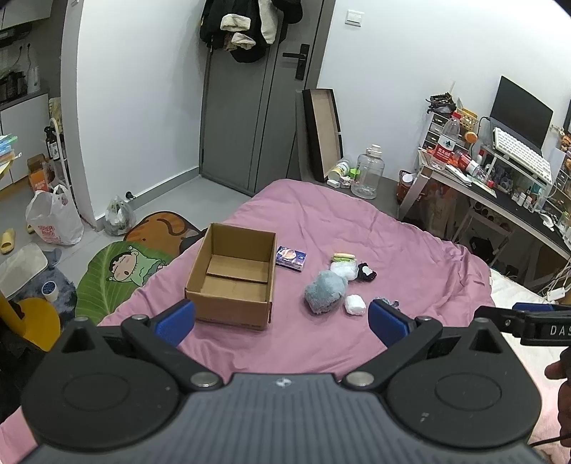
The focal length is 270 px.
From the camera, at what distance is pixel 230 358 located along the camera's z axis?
44.3cm

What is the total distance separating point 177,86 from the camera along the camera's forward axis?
1.340 m

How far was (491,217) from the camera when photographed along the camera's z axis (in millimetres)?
1001

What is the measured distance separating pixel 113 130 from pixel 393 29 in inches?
59.47

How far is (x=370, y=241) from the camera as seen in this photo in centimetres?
78.3

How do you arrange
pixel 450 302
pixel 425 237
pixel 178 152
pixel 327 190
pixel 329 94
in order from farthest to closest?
pixel 178 152 > pixel 329 94 > pixel 327 190 > pixel 425 237 > pixel 450 302

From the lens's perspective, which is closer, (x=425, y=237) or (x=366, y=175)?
(x=425, y=237)

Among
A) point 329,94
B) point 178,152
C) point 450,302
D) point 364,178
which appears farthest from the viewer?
point 178,152

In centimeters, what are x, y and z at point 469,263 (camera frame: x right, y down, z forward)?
(63.6, 8.8, 73.9)

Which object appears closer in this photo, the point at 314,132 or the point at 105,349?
the point at 105,349

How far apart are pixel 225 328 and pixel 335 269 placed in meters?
0.298

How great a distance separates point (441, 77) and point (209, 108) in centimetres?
145.4

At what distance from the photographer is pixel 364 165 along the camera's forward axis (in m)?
1.043

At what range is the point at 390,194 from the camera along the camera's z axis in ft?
3.842

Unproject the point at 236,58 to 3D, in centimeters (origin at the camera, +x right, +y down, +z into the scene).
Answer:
(-26.6, -103.1, 126.3)

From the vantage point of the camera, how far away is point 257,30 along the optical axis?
1045 mm

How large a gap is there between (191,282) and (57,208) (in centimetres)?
106.0

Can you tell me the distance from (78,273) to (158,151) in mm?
887

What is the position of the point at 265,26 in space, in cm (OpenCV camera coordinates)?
(-8.8, -107.9, 103.9)

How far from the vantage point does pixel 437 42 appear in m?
0.840

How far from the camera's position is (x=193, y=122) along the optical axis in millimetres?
1643

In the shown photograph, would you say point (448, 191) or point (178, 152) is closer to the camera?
point (448, 191)

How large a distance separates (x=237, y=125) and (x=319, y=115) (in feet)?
2.177
